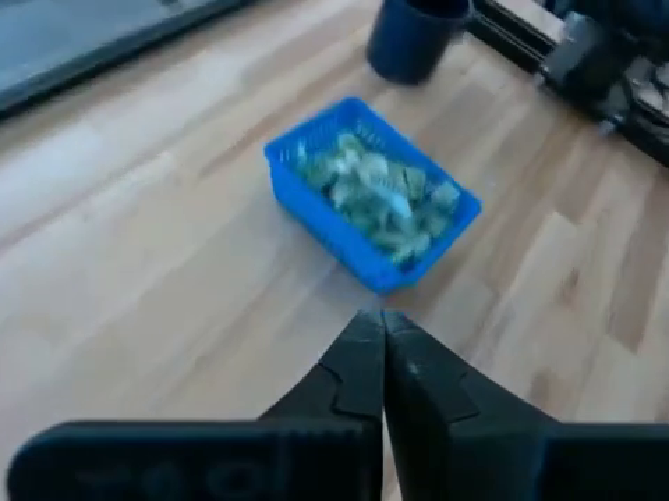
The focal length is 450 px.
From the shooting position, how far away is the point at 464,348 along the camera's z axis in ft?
1.18

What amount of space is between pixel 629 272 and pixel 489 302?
0.17 m

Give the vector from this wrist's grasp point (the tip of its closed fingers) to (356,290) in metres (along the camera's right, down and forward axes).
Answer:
(0.005, 0.012, 0.253)

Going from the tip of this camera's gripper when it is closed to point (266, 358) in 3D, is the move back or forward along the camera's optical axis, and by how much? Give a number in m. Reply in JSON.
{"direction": "forward", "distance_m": 0.210}

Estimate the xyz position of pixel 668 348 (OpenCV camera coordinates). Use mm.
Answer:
(310, 91, 408)

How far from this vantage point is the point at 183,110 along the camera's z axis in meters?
0.41

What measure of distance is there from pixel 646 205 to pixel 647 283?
0.377 feet

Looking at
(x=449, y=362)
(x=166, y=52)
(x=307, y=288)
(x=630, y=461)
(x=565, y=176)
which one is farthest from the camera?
(x=565, y=176)

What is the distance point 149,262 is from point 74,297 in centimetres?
5.4

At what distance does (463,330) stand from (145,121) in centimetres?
32.5

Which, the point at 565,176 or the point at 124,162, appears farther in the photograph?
the point at 565,176

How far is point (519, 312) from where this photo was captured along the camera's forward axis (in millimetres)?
389

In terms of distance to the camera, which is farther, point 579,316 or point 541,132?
point 541,132

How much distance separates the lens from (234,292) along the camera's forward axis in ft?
1.11

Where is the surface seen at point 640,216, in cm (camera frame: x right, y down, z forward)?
(34.2, -3.8, 49.4)

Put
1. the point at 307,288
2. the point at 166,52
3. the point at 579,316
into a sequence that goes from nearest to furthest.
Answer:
the point at 307,288, the point at 579,316, the point at 166,52

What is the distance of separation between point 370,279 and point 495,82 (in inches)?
14.02

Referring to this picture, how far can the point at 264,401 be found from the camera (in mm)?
304

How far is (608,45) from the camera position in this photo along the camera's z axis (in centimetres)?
53.9

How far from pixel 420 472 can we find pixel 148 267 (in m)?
0.30

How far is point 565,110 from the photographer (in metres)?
0.56

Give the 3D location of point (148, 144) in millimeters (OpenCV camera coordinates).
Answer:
(-157, -90, 385)

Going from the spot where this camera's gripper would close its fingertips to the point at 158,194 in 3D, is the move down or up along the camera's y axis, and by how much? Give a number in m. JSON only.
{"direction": "up", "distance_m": 0.065}

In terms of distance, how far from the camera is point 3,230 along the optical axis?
319 mm

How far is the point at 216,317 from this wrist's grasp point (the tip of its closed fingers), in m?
0.24

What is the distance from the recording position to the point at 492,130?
50.7 centimetres

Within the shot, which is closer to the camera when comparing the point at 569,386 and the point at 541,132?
the point at 569,386
